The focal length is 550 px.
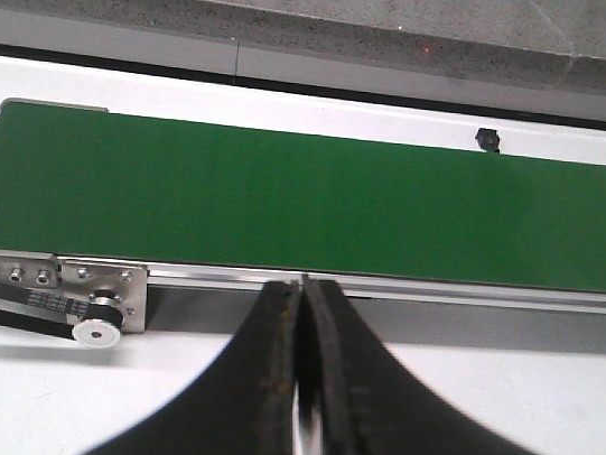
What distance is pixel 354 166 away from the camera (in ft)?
1.44

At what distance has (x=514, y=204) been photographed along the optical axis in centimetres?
43.8

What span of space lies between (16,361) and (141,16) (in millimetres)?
364

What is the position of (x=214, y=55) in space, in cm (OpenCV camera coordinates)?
(-9.8, -19.1, 60.0)

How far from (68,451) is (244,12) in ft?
1.40

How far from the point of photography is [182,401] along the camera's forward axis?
0.07 metres

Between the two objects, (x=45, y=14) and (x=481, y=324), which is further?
(x=45, y=14)

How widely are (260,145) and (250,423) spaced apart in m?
0.38

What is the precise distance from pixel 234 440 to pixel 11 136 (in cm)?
39.6

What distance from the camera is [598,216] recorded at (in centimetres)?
44.4

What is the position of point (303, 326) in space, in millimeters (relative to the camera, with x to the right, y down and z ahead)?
(0, 20, 113)

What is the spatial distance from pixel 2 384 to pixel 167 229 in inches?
5.26

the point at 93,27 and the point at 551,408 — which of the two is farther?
the point at 93,27

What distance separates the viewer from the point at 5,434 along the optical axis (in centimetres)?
32.3

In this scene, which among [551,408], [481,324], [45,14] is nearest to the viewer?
[551,408]

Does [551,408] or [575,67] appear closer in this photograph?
[551,408]

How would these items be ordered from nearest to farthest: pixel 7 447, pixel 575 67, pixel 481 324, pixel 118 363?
pixel 7 447 < pixel 118 363 < pixel 481 324 < pixel 575 67

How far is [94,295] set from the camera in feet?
1.13

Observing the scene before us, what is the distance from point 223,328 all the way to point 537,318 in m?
0.25

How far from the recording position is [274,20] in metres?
0.56

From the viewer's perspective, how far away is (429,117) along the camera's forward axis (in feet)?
2.12

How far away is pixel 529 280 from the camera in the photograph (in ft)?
1.25

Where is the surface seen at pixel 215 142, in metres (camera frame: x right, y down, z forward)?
(-0.069, -0.067, 0.429)
